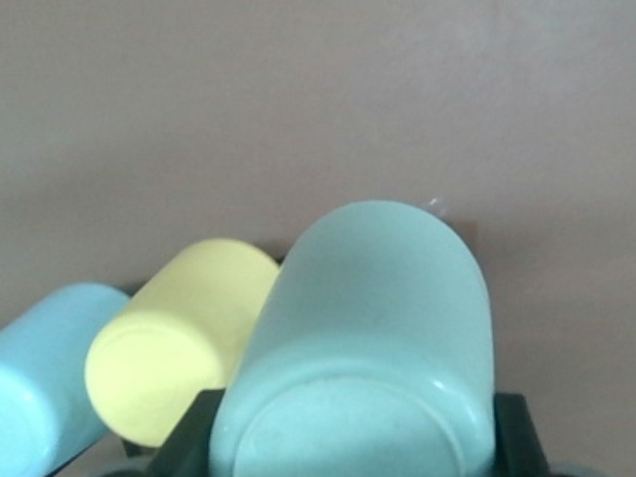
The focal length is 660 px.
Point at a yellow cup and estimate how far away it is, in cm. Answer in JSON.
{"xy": [175, 344], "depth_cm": 25.3}
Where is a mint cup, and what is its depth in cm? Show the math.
Location: (354, 429)
Edges: (224, 396), (491, 396)
Apparent span = 491 - 224 = 267 px
Physical span ~ 5.3 cm
Depth = focal length * physical span / apparent span = 660 * 5.3 / 267 = 13.1 cm
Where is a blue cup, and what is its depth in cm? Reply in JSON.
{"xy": [7, 416], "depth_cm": 26.5}
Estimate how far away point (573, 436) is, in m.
0.409
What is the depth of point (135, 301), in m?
0.271
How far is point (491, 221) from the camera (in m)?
0.402
